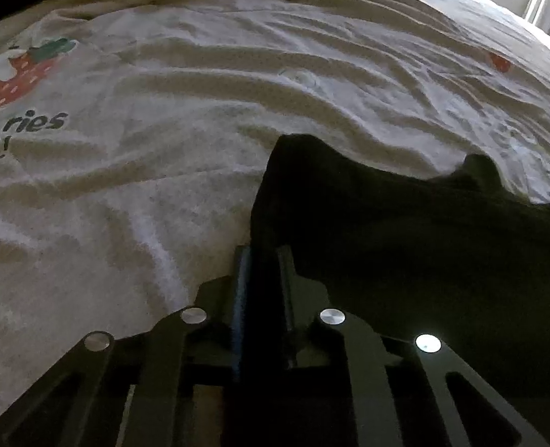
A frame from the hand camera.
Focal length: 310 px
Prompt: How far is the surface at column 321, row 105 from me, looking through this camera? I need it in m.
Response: 0.206 m

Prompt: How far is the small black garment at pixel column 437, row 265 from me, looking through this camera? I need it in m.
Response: 0.137 m

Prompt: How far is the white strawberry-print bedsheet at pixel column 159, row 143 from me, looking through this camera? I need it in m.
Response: 0.169 m

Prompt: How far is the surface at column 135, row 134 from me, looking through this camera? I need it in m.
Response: 0.169 m

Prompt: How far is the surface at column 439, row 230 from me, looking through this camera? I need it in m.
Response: 0.148 m

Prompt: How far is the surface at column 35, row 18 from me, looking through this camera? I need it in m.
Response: 0.221 m

